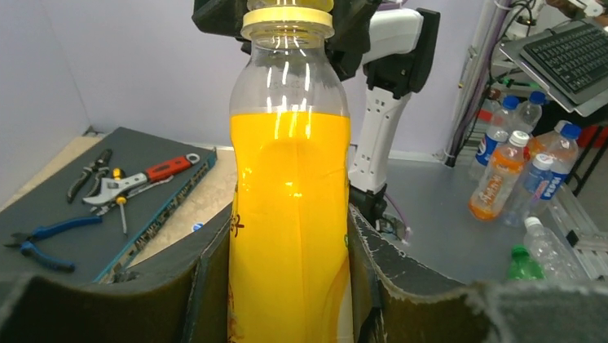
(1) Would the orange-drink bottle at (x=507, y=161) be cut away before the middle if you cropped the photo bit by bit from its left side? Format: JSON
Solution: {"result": "no"}
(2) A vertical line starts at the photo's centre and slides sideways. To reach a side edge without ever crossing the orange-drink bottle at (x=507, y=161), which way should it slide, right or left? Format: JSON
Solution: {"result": "left"}
